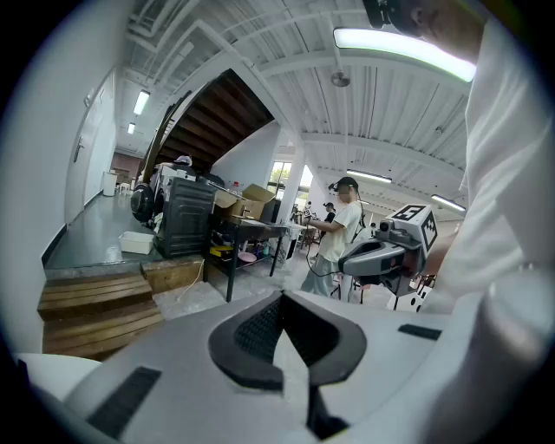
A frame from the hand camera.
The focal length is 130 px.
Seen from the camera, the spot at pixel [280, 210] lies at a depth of 318 cm.
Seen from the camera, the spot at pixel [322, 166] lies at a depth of 418 cm.
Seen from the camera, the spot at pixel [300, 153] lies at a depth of 291 cm.
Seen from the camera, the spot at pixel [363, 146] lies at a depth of 207 cm.
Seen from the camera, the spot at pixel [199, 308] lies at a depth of 104 cm.
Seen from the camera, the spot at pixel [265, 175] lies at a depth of 234 cm.
